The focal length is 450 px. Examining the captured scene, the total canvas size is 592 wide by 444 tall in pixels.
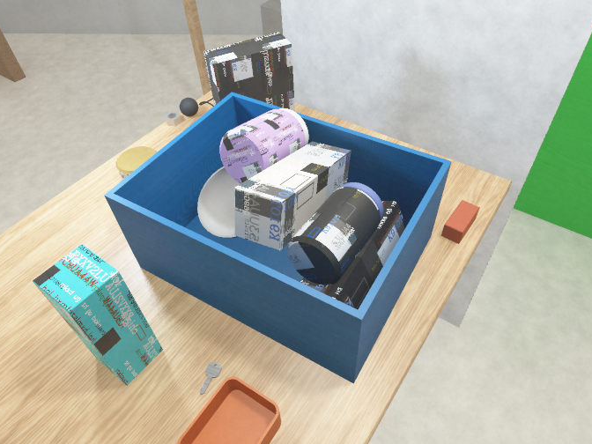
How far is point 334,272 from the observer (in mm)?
566

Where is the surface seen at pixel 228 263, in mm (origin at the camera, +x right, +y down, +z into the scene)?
(-85, 53, 568)

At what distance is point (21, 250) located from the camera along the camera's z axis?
2.618 feet

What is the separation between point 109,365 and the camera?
0.580m

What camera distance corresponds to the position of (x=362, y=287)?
64.0cm

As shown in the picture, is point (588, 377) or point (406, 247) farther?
point (588, 377)

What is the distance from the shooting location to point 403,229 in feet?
2.376

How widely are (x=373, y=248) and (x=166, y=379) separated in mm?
347

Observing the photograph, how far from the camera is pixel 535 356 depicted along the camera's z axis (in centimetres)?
159.6

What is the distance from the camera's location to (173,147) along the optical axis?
0.710 meters

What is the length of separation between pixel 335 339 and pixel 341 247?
0.113 metres

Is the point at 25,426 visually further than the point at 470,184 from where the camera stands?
No

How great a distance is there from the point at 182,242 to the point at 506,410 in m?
1.356

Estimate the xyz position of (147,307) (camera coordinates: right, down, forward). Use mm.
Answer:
(-233, 134, 707)

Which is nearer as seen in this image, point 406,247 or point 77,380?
point 406,247

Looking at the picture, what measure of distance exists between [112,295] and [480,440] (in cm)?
134.5

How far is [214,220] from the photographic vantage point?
75.8cm
